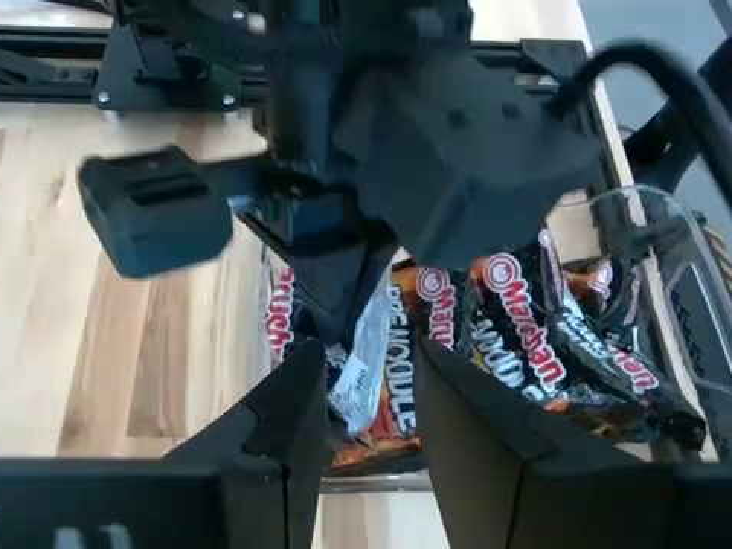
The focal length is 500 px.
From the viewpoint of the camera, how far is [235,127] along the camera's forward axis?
435mm

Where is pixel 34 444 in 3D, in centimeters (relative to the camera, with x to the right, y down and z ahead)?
(-22.0, 11.3, 30.5)

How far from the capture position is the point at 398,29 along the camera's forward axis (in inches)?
5.87

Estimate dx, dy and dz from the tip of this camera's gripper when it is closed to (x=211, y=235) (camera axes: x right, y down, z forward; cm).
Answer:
(-4.6, -3.1, 3.1)

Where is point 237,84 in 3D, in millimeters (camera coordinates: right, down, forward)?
(-113, -165, 421)

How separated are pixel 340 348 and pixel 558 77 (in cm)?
37.2

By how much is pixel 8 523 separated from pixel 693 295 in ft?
1.209

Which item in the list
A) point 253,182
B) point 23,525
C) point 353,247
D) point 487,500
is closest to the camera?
point 23,525

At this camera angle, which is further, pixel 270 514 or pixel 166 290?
pixel 166 290

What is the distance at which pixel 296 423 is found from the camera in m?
0.066

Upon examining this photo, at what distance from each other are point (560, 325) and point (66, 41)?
47.1 cm

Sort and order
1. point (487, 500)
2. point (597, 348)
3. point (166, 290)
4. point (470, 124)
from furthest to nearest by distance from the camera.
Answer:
point (166, 290), point (597, 348), point (470, 124), point (487, 500)

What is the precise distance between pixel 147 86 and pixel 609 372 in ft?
1.332

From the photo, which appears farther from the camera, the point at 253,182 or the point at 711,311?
the point at 711,311

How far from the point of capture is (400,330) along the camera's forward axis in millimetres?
302

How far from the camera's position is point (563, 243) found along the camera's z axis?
41.8 cm

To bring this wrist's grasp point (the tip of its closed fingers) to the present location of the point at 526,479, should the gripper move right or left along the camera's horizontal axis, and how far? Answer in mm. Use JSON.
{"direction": "right", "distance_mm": 18}

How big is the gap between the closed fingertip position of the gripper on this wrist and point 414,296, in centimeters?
20.5

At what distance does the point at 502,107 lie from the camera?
0.143 m

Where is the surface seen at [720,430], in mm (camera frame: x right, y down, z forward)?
(200, 89, 294)

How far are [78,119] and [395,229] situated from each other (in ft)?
1.330

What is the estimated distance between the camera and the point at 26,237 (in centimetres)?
36.6

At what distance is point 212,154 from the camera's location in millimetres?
420

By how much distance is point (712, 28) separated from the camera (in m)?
1.840

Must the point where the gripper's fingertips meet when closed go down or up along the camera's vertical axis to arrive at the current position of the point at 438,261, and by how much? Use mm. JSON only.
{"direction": "up", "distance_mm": 23}

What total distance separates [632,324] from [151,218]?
316mm
